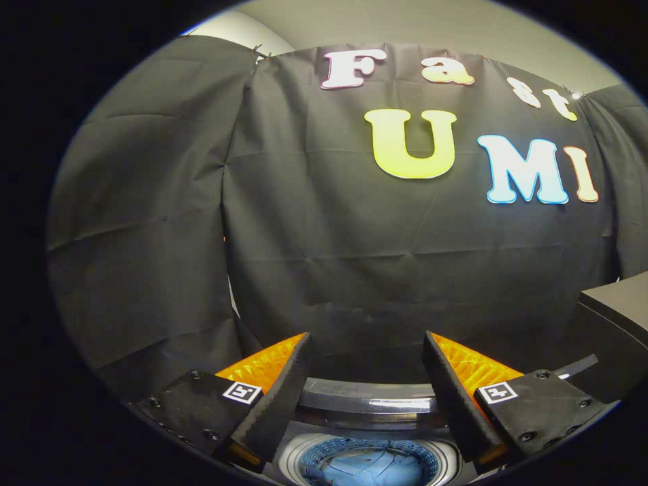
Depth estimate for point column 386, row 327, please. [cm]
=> 69.6 cm.
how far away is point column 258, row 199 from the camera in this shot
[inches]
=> 26.7 in.
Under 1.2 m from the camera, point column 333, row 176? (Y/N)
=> Y.
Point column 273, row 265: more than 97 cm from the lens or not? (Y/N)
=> N.
